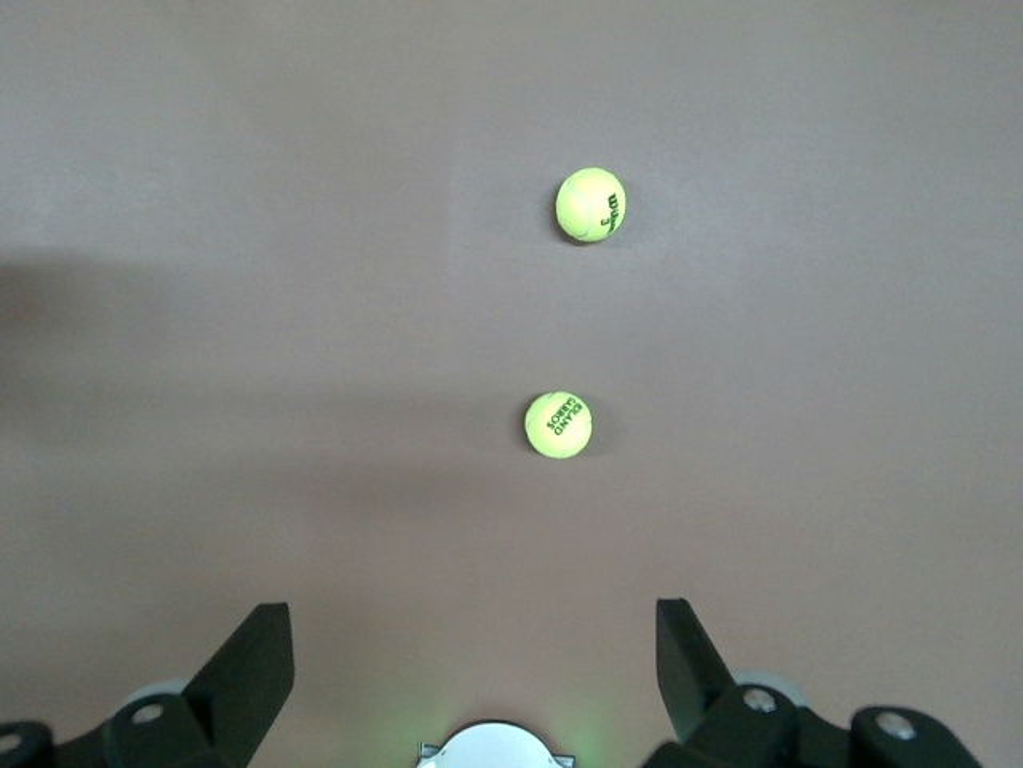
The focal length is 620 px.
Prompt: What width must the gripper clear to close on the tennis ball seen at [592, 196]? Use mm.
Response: 67 millimeters.

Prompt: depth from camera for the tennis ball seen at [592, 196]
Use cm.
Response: 57.7 centimeters.

